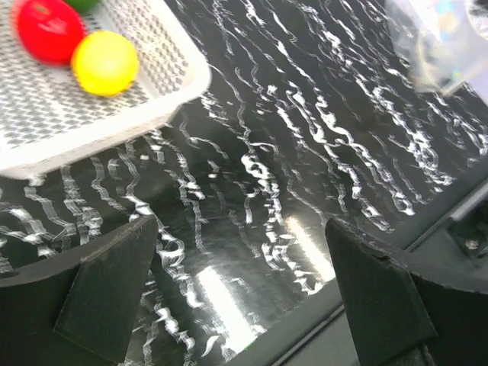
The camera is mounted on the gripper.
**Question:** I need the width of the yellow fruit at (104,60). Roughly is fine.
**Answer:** Roughly 8 centimeters.

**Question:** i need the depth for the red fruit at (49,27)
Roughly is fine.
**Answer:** 34 centimeters, roughly.

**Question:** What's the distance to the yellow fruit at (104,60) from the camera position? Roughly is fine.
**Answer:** Roughly 34 centimeters.

